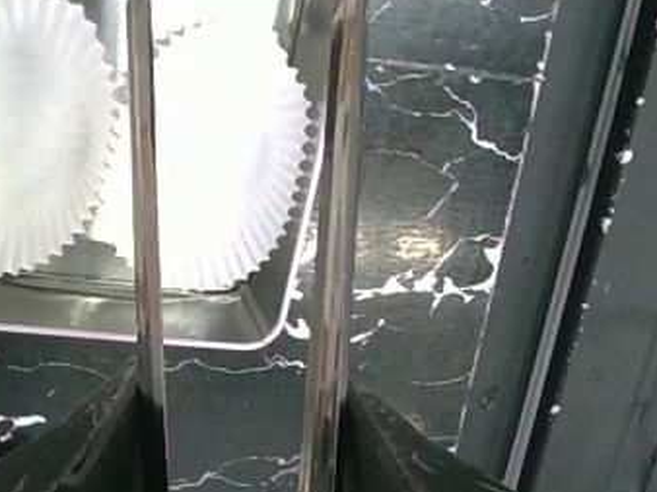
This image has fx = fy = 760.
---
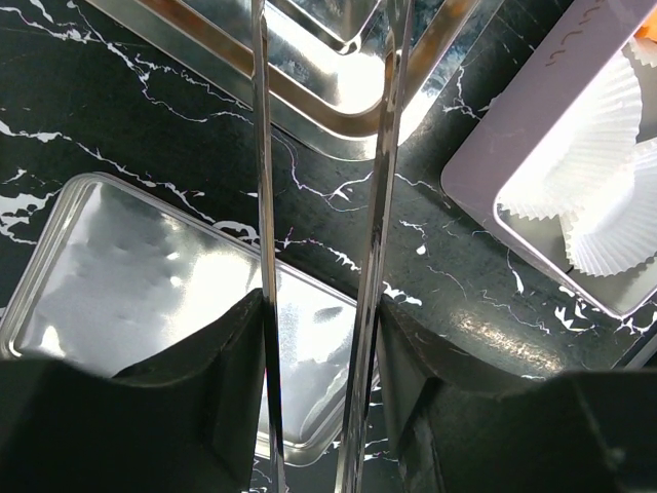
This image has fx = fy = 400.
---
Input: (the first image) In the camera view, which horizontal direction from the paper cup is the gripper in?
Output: Right.
